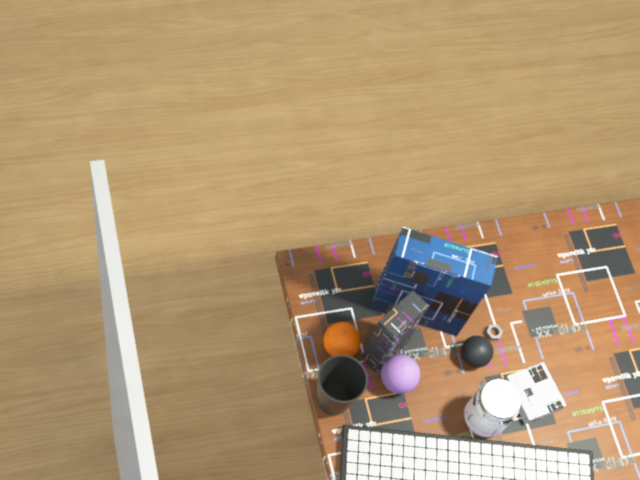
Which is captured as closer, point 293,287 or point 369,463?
point 369,463

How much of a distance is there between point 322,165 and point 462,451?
4.842 ft

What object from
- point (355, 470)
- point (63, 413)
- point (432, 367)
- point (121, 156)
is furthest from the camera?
point (121, 156)

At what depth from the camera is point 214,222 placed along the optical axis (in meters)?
3.02

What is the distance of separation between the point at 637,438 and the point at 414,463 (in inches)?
16.12

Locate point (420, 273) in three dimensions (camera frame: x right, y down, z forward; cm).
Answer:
(16.4, 5.5, 176.4)

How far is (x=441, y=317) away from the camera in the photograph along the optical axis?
6.163ft

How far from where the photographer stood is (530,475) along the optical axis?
1811 mm

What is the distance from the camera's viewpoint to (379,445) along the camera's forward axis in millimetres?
1797

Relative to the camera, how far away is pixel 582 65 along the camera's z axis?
3.47 meters

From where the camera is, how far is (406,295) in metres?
1.84

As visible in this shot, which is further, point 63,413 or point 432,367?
point 63,413

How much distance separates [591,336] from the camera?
196.6 cm

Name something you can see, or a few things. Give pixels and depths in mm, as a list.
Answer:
- jar [492, 408]: 1766 mm
- box [536, 393]: 1870 mm

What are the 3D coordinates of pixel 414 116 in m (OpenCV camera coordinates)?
(0.287, -0.376, 3.283)

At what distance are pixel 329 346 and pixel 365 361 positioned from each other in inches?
3.05

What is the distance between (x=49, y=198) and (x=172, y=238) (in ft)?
1.17

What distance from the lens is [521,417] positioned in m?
1.87
